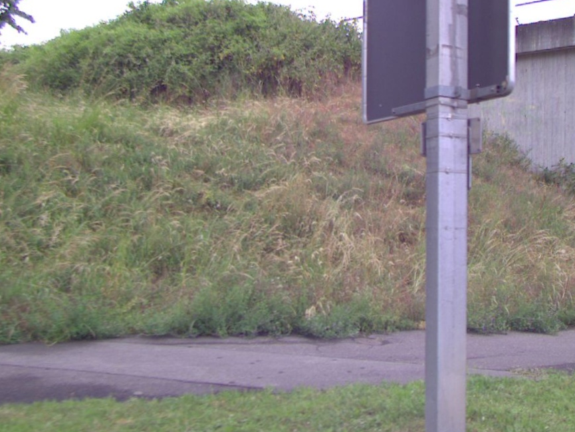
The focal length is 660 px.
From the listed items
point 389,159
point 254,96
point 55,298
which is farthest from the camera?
point 254,96

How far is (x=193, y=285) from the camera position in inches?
308

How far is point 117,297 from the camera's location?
7.60m

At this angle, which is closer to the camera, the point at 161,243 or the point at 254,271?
the point at 254,271

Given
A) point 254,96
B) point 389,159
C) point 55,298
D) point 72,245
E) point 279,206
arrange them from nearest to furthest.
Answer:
1. point 55,298
2. point 72,245
3. point 279,206
4. point 389,159
5. point 254,96

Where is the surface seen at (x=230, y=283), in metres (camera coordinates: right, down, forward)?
(-0.65, 0.76, 7.75)

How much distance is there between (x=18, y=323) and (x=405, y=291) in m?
4.52

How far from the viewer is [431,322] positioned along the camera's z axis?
7.97 meters

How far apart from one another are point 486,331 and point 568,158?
9.33m

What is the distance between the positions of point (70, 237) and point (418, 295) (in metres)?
4.66

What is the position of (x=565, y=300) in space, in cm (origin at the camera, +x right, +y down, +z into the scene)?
(373, 109, 856)

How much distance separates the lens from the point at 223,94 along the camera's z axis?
1567 centimetres

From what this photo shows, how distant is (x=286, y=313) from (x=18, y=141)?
19.4ft

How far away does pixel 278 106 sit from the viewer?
14757 millimetres

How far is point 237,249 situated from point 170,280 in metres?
1.16

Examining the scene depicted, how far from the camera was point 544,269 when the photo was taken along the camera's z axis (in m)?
10.4

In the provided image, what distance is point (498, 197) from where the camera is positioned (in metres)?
12.1

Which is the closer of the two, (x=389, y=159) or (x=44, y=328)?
(x=44, y=328)

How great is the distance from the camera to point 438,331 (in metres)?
7.67

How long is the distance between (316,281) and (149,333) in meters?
2.33

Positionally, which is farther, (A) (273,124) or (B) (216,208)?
(A) (273,124)

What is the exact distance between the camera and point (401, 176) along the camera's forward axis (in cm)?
1207

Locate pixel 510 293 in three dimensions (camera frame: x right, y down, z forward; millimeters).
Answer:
(3163, 1054, 9109)
